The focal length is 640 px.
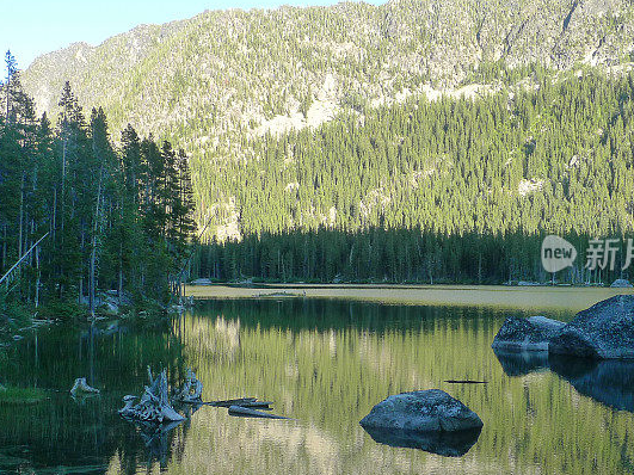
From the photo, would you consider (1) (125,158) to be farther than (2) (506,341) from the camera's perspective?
Yes

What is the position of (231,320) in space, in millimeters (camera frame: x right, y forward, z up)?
(-7526, 55913, -7294)

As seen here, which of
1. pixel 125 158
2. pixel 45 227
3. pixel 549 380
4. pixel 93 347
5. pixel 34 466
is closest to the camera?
pixel 34 466

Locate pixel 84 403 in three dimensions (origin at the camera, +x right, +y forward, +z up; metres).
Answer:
(-8.24, 22.62, -5.91)

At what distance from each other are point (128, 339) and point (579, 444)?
103ft

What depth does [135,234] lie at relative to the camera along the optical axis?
6663 cm

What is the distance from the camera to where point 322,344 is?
1562 inches

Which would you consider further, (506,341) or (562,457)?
(506,341)

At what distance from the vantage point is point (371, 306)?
74776 millimetres

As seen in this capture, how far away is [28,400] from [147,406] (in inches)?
201

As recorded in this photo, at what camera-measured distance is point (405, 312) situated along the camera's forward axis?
211 feet

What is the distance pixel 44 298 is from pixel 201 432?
155 feet

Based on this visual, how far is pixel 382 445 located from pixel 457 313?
46363 millimetres

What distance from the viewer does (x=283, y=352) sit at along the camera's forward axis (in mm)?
36009

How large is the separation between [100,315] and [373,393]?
42.6m

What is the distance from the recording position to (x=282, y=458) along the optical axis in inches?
650

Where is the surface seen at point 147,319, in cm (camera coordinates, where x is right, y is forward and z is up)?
(-1585, 5980, -767)

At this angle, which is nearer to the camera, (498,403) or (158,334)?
(498,403)

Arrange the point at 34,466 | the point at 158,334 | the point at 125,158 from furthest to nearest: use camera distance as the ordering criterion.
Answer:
the point at 125,158 → the point at 158,334 → the point at 34,466

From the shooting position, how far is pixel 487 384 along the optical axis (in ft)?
88.0

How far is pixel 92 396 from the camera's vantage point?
2385cm

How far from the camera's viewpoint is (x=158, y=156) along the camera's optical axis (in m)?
79.9

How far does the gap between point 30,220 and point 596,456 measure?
199ft
